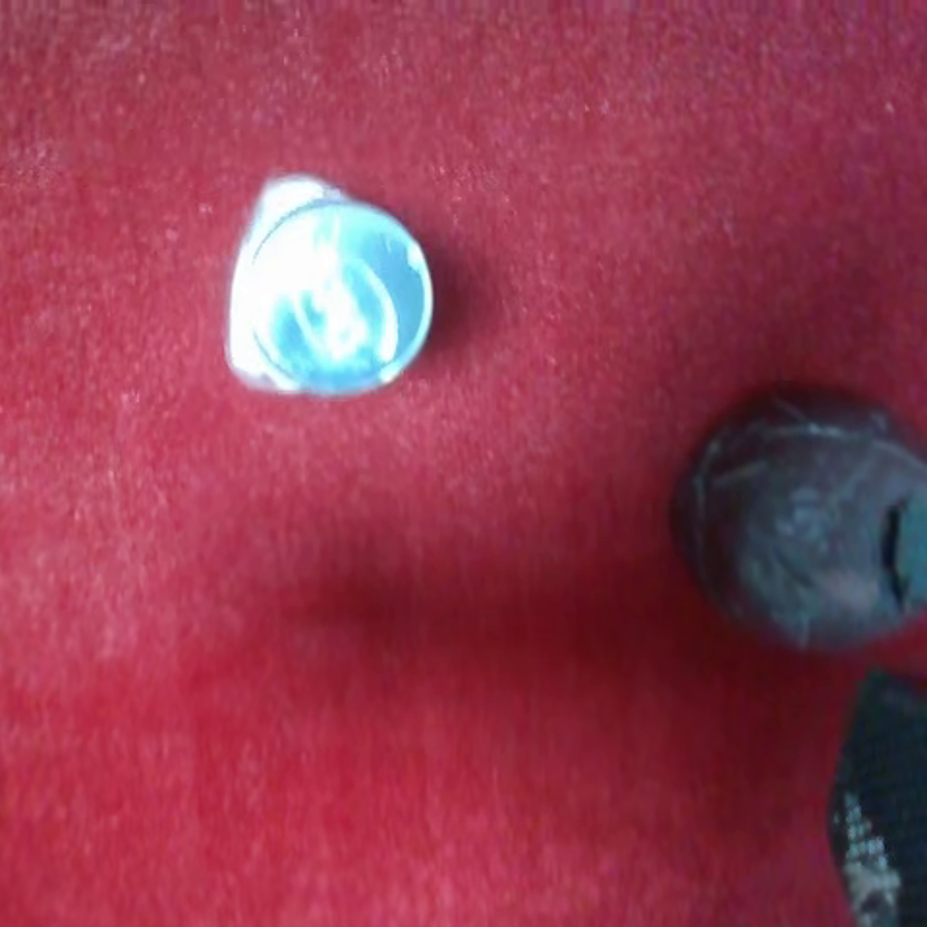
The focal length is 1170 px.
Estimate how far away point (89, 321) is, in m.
0.271
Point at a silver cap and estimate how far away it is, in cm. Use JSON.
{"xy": [333, 309], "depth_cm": 19.0}
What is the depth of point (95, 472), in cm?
27.7
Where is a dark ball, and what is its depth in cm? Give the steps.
Pixel: (804, 520)
Opposite edges: (799, 393), (799, 646)
Size in pixels = 646 - 393 = 253 px
True size ≈ 5.5 cm
Distance = focal length × true size / size in pixels = 1170 × 5.5 / 253 = 25.4 cm
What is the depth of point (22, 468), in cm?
27.5
